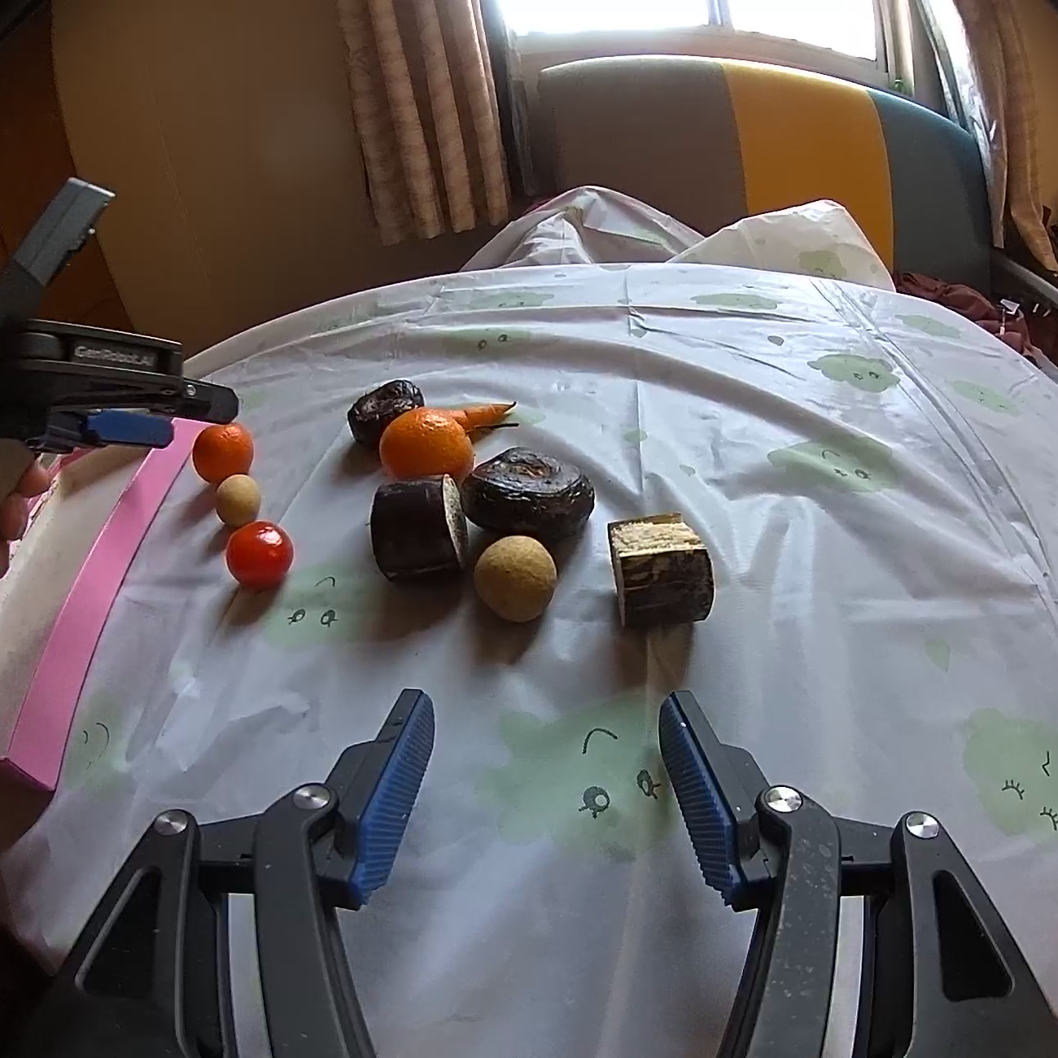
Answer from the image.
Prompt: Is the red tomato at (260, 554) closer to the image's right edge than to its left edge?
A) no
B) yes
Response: A)

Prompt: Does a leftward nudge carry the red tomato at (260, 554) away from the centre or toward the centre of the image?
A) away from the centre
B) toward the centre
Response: A)

